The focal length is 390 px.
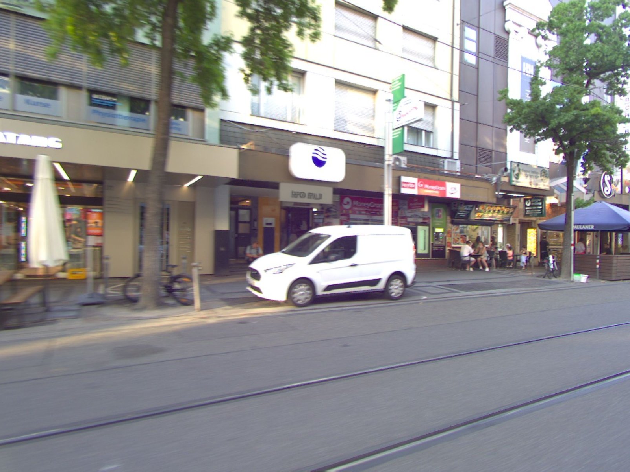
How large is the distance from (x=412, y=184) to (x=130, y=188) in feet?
30.4

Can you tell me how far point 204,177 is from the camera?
12.7 m

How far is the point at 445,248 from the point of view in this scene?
720 inches

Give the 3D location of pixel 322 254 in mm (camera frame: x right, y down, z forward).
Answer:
(177, 405, 8897)

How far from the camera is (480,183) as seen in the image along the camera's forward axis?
15.7 metres

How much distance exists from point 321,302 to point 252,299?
5.16 feet

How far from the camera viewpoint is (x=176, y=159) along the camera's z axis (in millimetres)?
9954

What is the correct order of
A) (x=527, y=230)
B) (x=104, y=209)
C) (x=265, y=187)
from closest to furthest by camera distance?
(x=104, y=209) < (x=265, y=187) < (x=527, y=230)

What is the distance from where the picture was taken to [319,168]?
39.0 feet

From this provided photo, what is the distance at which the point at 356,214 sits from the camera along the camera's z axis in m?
15.8

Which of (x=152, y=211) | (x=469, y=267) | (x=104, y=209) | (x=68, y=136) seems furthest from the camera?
(x=469, y=267)

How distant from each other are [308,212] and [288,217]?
12.2 feet

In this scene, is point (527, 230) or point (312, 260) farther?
point (527, 230)

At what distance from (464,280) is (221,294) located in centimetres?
825

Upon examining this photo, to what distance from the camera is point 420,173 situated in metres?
14.1

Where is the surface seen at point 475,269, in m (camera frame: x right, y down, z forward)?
(6.86, 1.37, 16.44)

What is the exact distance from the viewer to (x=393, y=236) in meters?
9.92

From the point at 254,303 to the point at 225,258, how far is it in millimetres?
4683

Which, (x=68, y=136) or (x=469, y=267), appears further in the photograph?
(x=469, y=267)

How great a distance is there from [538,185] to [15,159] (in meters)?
19.1

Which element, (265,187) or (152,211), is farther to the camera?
(265,187)

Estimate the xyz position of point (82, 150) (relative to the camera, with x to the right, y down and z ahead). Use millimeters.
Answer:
(-5305, -1876, 8965)

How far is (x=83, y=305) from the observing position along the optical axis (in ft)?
25.7
